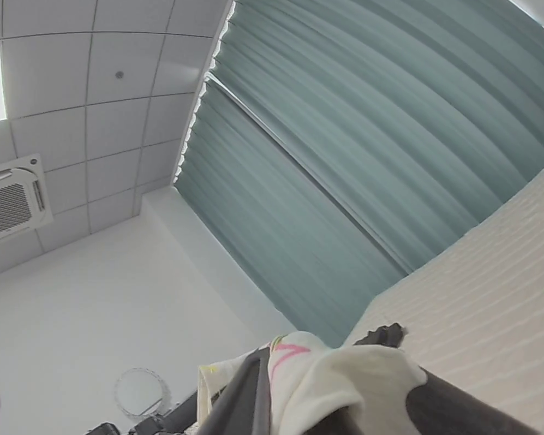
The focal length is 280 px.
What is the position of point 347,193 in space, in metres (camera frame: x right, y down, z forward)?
(0.577, -0.181, 2.100)

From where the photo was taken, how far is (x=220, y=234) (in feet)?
10.88

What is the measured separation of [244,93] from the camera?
2368 mm

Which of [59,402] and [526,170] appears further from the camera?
[59,402]

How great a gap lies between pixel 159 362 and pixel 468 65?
11.553 feet

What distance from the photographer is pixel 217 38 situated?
2301 mm

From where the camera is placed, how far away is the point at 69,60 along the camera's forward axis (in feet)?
4.92

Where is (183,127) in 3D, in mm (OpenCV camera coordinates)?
(-986, -993, 2977)

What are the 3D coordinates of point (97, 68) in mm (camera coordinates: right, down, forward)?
(-1288, -1087, 1710)

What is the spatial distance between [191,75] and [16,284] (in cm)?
286.6

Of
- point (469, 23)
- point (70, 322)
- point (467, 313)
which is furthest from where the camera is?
point (70, 322)

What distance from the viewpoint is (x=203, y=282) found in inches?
120.94

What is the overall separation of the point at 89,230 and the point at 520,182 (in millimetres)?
4026

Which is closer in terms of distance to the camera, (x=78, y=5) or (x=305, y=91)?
(x=78, y=5)

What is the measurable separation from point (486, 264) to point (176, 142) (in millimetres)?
3071

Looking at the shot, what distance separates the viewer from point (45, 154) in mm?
1873

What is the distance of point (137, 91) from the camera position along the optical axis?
2.16 metres

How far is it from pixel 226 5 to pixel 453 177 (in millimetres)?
2269

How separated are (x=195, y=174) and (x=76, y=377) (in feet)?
8.24

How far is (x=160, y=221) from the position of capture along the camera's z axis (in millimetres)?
3238

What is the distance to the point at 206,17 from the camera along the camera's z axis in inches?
80.76

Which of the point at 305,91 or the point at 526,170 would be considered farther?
the point at 305,91

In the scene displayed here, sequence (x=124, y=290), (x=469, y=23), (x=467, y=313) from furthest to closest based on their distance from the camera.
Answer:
1. (x=124, y=290)
2. (x=469, y=23)
3. (x=467, y=313)
